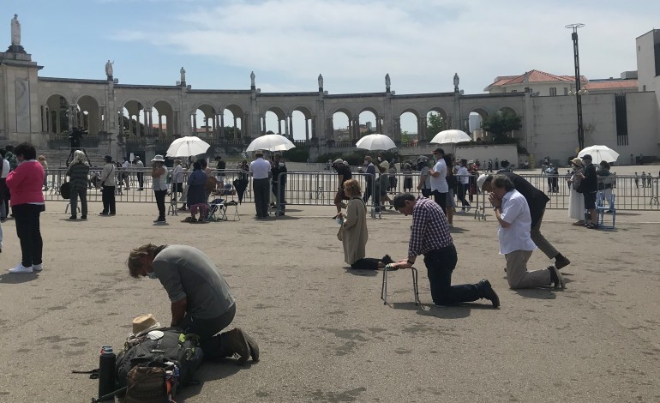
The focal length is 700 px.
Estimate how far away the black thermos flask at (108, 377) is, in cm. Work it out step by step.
Edge pixels: (108, 346), (108, 402)
Actual span ≈ 38.8 cm
Span in the image = 402 - 346 = 56 px
Depth = focal length * actual span / span in the image = 700 * 38.8 / 56 = 485.0 cm
